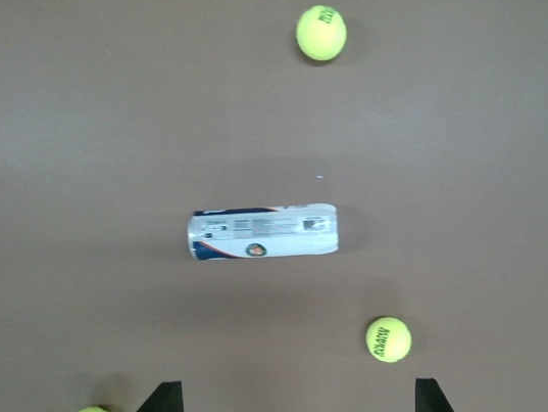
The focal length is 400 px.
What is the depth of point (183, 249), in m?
0.636
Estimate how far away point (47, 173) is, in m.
0.618
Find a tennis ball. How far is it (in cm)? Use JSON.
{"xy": [319, 28], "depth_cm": 52.3}
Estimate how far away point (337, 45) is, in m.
0.542
